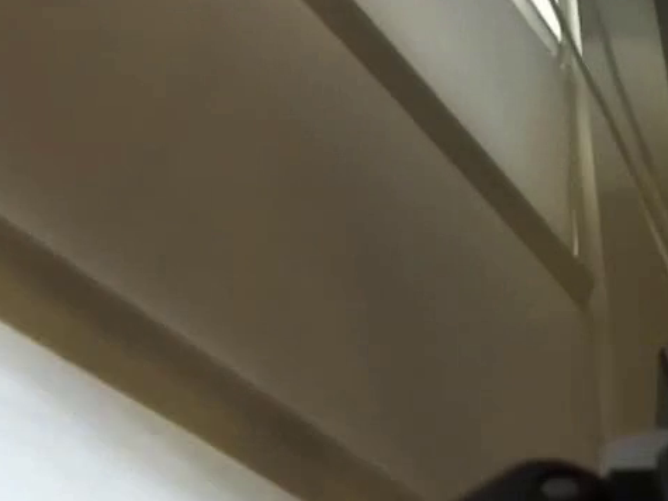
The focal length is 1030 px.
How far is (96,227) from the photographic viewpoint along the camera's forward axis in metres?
0.330

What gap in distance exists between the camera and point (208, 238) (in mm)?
368

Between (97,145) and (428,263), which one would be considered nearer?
(97,145)

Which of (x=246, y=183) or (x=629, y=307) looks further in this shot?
(x=629, y=307)

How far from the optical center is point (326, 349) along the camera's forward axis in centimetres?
39.4

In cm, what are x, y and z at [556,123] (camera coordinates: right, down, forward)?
(15.0, -8.7, 69.2)

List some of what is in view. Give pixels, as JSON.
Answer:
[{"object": "thin pale cord", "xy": [663, 230]}]

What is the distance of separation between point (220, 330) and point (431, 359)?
0.124 meters

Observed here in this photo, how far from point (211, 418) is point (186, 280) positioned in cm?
4.6

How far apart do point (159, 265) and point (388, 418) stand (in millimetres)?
113

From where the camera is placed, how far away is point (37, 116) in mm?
329

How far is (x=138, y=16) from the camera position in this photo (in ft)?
1.285

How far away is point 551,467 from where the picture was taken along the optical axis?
12.2 centimetres

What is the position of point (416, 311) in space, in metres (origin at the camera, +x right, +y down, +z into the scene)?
(0.037, 0.027, 0.457)

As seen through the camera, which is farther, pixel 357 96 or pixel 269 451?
pixel 357 96

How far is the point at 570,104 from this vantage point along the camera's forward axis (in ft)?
2.367

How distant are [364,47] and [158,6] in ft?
0.429

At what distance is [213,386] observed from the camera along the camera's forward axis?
13.34 inches
